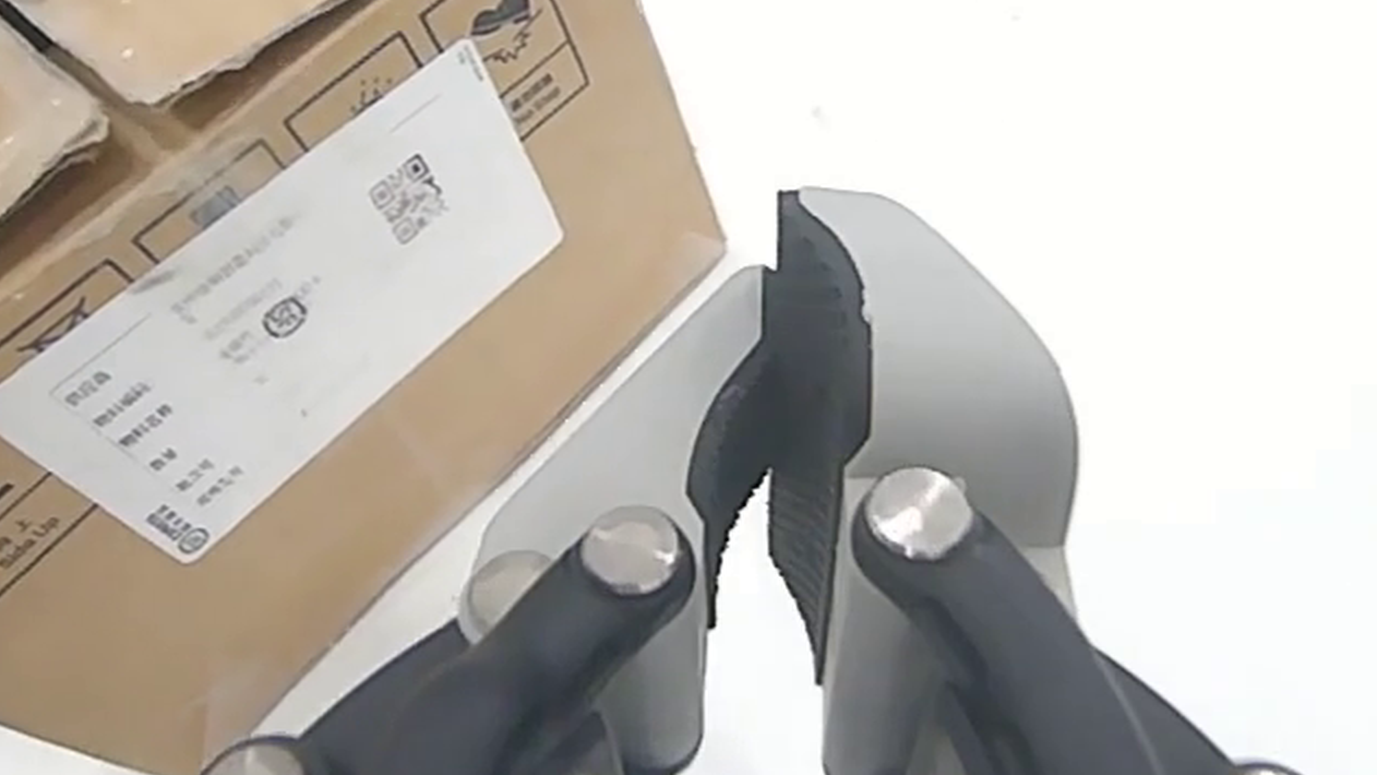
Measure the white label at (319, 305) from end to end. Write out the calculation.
Physical size ~ 12.7 cm
Opposite edges: (76, 488), (525, 152)
Apparent size = sqrt((525 - 76)**2 + (488 - 152)**2) = 561 px
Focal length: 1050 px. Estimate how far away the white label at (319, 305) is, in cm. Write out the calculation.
Distance = focal length * physical size / apparent size = 1050 * 12.7 / 561 = 23.8 cm
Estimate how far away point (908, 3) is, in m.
0.43
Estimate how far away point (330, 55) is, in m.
0.22
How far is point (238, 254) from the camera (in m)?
0.23
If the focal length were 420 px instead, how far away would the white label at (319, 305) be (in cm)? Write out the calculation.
Distance = focal length * physical size / apparent size = 420 * 12.7 / 561 = 9.5 cm
